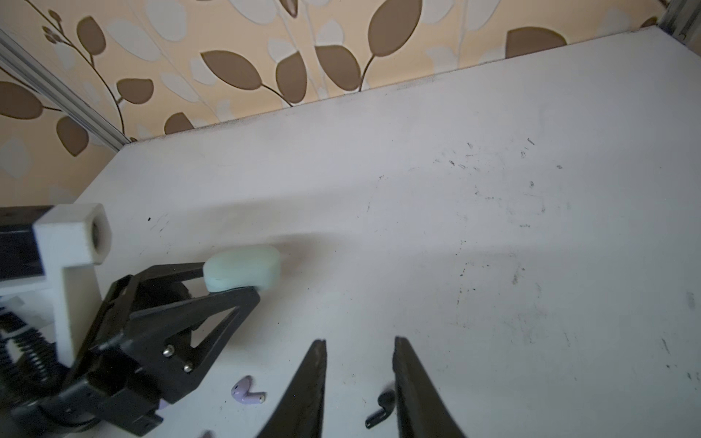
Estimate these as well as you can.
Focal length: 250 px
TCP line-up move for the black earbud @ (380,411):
right by 1.9 centimeters and down by 13.7 centimeters
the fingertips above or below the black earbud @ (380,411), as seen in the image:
above
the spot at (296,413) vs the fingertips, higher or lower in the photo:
lower
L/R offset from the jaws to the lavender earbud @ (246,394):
left by 10.5 centimeters
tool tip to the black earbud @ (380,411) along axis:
4.7 centimeters
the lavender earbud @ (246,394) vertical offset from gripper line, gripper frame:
down by 16.1 centimeters
